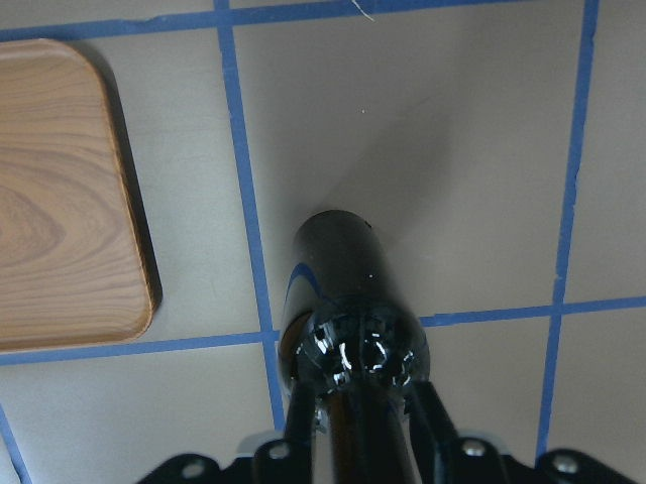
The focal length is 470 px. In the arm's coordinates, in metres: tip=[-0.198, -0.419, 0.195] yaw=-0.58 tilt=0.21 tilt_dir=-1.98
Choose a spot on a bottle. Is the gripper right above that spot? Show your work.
Bottle: pixel (337, 261)
Going straight down, the gripper lands at: (352, 351)
Gap right in the picture ≈ -0.002 m
Gap up in the picture ≈ 0.014 m
Picture right, in the arm's axes = (cos(yaw), sin(yaw)) = (cos(-0.58), sin(-0.58)) = (0.836, -0.548)
Picture up, in the arm's axes = (-sin(yaw), cos(yaw)) = (0.548, 0.836)
Move = gap right × picture right + gap up × picture up = -0.002 × (0.836, -0.548) + 0.014 × (0.548, 0.836) = (0.006, 0.013) m
Target = tip + move = (-0.198, -0.419) + (0.006, 0.013) = (-0.192, -0.406) m
Length of the move = √(0.006² + 0.013²) = 0.014 m
Lined up (within 0.02 m)? 0.014 < 0.02, so yes
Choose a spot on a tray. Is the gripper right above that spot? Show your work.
Tray: pixel (62, 201)
Going straight down, the gripper lands at: (352, 351)
Gap right in the picture ≈ -0.197 m
Gap up in the picture ≈ 0.032 m
Picture right, in the arm's axes = (cos(yaw), sin(yaw)) = (cos(-0.58), sin(-0.58)) = (0.836, -0.548)
Picture up, in the arm's axes = (-sin(yaw), cos(yaw)) = (0.548, 0.836)
Move = gap right × picture right + gap up × picture up = -0.197 × (0.836, -0.548) + 0.032 × (0.548, 0.836) = (-0.147, 0.135) m
Target = tip + move = (-0.198, -0.419) + (-0.147, 0.135) = (-0.345, -0.284) m
Length of the move = √((-0.147)² + 0.135²) = 0.200 m
Lined up (within 0.02 m)? 0.200 ≥ 0.02, so no
